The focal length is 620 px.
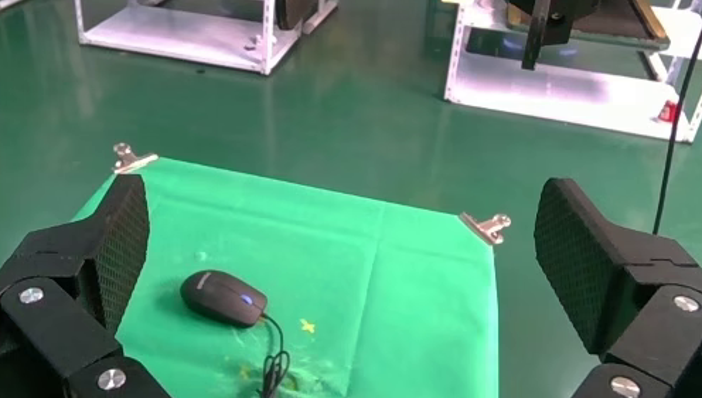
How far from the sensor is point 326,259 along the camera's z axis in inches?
31.79

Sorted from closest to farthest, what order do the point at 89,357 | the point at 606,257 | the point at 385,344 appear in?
the point at 89,357
the point at 606,257
the point at 385,344

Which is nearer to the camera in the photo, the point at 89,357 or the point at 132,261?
the point at 89,357

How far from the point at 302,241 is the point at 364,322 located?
15.3cm

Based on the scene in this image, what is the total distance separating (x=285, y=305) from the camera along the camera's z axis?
0.74 m

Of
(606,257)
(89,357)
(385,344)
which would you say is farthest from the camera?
(385,344)

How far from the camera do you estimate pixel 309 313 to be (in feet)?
2.41

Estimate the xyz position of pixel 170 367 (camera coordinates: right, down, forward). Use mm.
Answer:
(-193, 179, 655)

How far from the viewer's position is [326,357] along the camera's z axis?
69.0 cm

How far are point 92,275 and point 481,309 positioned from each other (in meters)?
0.70

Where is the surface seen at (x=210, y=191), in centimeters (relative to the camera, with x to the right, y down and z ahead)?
(-20.7, -1.1, 89.1)

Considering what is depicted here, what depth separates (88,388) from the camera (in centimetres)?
8.4

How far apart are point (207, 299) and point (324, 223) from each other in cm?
22.0

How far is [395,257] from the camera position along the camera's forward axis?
0.83 meters

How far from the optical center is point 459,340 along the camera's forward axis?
28.82 inches

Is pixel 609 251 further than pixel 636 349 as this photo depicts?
Yes

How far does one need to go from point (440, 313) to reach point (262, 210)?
28.4 centimetres

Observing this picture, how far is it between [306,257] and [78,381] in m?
0.73

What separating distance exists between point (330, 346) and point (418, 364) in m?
0.10

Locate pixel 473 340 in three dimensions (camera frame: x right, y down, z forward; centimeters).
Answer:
(14.0, 16.2, 73.5)

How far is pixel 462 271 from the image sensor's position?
0.82m

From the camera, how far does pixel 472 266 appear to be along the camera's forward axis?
2.722 ft
